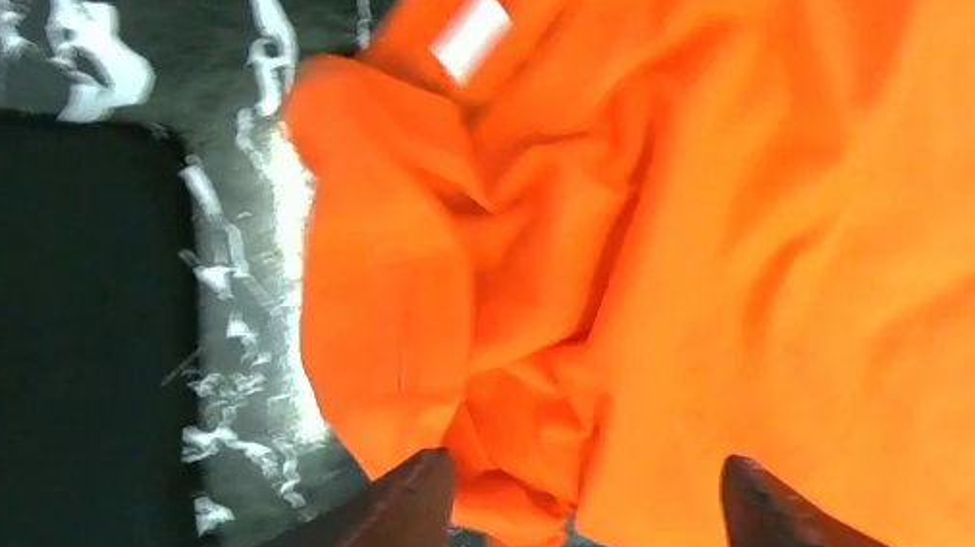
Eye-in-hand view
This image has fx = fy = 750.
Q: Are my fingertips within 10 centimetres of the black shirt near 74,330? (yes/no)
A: no
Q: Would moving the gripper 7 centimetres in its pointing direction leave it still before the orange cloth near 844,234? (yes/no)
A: yes
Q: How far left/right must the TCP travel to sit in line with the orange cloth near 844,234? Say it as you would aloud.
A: ten centimetres to the right
